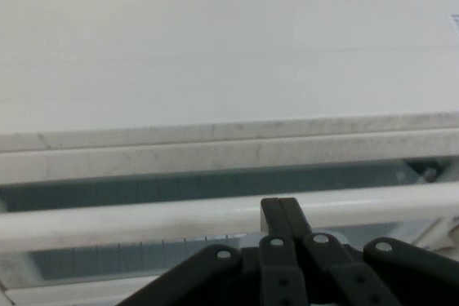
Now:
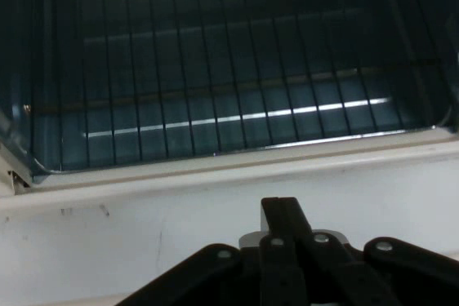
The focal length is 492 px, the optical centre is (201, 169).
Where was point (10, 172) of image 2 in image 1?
[6, 284]
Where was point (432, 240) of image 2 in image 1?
out of view
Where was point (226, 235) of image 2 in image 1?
out of view
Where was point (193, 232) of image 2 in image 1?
out of view
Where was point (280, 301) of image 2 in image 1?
on the gripper
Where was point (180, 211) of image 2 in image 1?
out of view
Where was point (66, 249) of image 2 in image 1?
out of view
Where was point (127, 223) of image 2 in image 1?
out of view
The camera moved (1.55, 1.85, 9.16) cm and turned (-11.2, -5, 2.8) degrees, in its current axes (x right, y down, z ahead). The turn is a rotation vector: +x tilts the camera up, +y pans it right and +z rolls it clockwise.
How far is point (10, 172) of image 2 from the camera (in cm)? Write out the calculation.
Same point in image 1: (6, 284)
Lens distortion: small
Without the rotation = (6, 284) rotated by (11.2, 5, -2.8) degrees = (62, 192)
Disparity in x = 62 - 10 = 52 px
Pixels from centre = 62 - 201 = -139 px
Depth = (focal length × move right - pixels from centre × move ahead) / disparity = (492 × 1.55 - (-139) × 9.16) / 52 = (762.6 - (-1273.24)) / 52 = 2035.84 / 52 = 39.2 cm
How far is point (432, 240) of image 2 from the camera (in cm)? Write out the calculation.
Same point in image 1: out of view, so can't triangulate
Estimated depth ≈ 42.9 cm
